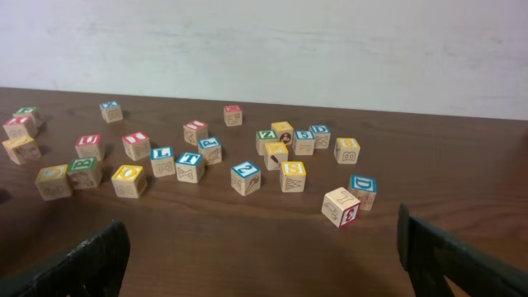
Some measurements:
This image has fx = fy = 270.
If the cube at column 129, row 177 slid into the block at column 340, row 209, which way would the block at column 340, row 209 get knocked from the camera's view, left or right?
right
After the block at column 340, row 209 and the cube at column 129, row 177 trade places, the cube at column 129, row 177 ends up on which side of where it started in the image, left or right?
right
